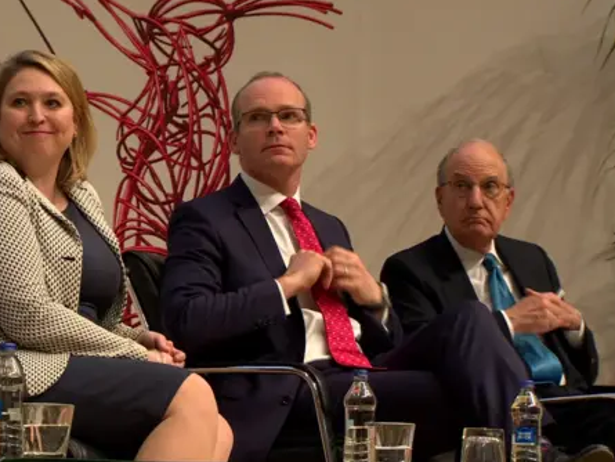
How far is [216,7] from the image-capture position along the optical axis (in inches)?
439

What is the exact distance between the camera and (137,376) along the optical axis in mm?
6095

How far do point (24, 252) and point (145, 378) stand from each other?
39 cm

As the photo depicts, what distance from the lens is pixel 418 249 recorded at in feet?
27.4

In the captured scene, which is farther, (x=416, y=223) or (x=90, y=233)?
(x=416, y=223)

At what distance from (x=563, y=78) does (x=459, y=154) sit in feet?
11.5

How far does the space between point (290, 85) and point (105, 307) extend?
4.83 feet

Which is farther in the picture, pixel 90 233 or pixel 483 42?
pixel 483 42

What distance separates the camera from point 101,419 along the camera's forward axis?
6020mm

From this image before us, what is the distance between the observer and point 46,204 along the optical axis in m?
6.46

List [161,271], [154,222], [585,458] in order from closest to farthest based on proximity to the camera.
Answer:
[585,458] < [161,271] < [154,222]

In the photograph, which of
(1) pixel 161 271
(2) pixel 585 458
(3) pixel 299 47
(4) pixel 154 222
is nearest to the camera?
(2) pixel 585 458

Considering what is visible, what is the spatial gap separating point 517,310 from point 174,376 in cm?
193

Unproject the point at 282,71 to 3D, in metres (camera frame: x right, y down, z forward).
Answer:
(-0.10, -0.66, 11.48)

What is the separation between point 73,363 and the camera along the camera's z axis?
6.10m

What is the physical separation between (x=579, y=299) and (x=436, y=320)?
5033 millimetres

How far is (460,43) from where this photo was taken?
39.3 ft

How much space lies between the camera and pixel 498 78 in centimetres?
1202

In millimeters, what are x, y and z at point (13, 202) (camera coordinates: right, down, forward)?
(-661, -64, 6224)

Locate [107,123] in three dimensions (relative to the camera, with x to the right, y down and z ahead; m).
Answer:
(-0.77, -0.41, 10.72)

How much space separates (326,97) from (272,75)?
3.56 meters

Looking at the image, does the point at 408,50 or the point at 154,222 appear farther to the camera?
the point at 408,50

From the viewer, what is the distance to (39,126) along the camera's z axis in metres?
6.60
